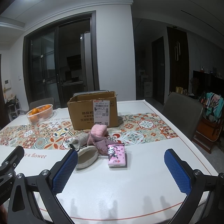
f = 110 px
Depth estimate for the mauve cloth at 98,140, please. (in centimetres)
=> approx. 36.6 centimetres
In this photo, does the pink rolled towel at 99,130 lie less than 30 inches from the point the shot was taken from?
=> yes
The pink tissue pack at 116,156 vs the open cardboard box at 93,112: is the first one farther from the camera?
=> no
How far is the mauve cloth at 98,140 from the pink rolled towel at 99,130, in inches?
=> approx. 2.1 inches
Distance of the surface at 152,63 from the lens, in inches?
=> approx. 125.4 inches
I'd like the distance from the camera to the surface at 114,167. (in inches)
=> approx. 11.4 inches
